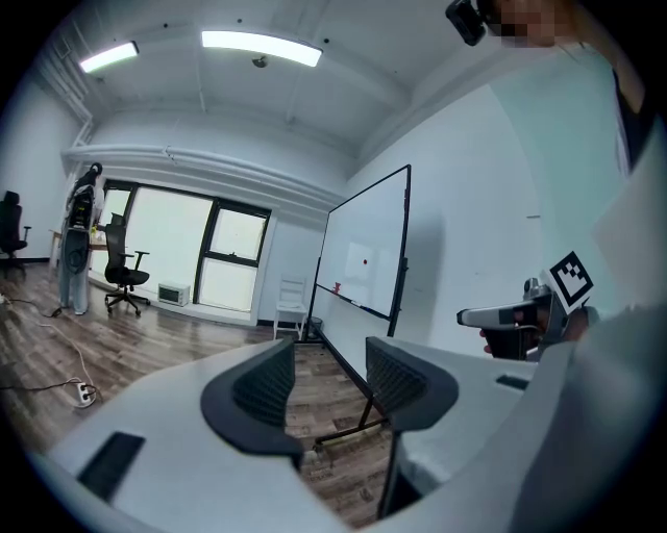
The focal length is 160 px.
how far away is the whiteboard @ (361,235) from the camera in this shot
118.4 centimeters

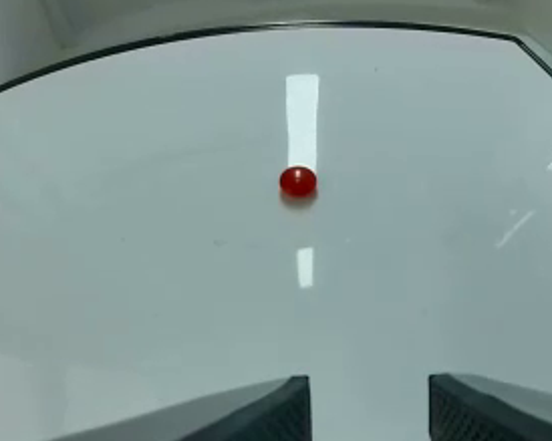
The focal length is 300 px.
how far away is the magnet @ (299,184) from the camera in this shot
23.9 centimeters

